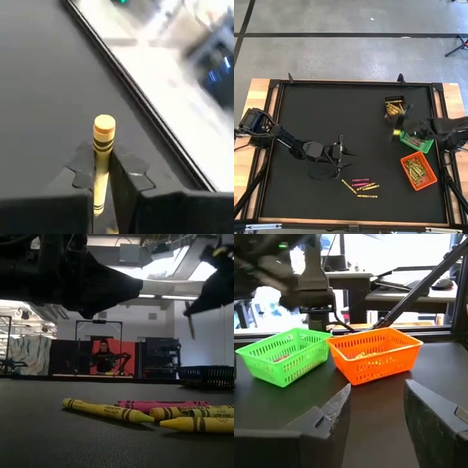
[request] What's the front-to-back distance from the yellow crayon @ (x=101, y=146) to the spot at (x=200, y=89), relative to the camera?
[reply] roughly 264.7 cm
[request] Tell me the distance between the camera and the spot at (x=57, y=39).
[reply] roughly 44.4 cm
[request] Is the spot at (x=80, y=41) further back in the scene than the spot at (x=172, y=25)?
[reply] nope
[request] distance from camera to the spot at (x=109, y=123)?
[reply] roughly 9.5 cm
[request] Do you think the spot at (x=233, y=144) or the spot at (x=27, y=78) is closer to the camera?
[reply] the spot at (x=27, y=78)
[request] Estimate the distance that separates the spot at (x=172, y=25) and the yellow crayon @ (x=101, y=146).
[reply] roughly 379.1 cm
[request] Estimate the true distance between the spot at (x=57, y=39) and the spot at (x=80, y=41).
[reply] roughly 5.9 cm
